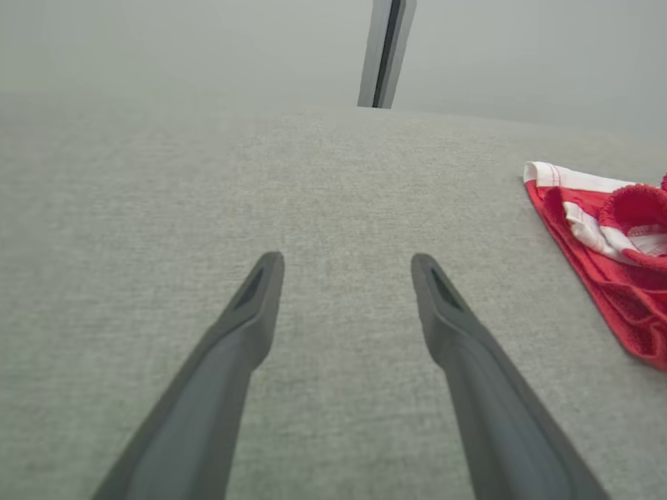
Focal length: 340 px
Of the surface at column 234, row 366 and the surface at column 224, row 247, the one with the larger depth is the surface at column 224, row 247.
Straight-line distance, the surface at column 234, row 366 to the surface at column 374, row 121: 24.1cm.
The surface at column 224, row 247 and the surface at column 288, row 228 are 3.2cm apart.
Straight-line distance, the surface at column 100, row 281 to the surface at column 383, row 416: 12.2cm.
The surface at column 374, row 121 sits 27.0cm from the camera.
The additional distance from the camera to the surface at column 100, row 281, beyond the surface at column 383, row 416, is 2.9cm.
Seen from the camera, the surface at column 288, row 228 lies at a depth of 17.2cm.
